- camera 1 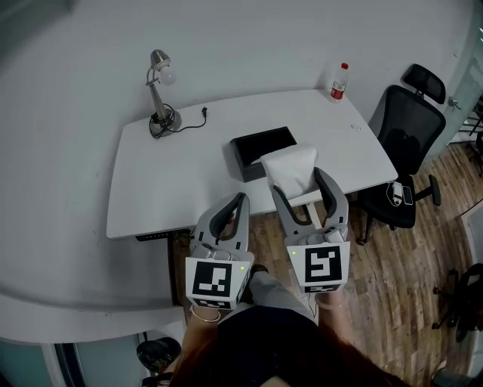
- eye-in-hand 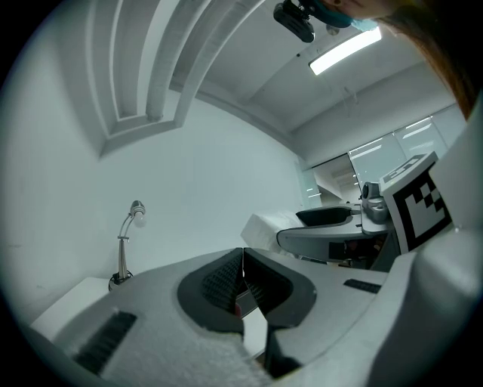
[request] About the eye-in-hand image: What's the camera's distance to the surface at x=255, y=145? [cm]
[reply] 139.5
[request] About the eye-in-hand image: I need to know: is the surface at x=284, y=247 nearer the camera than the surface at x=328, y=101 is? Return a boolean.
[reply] true
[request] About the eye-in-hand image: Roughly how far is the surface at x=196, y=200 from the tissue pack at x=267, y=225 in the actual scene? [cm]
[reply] 71.5
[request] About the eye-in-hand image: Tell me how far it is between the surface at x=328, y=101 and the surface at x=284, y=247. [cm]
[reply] 349.2
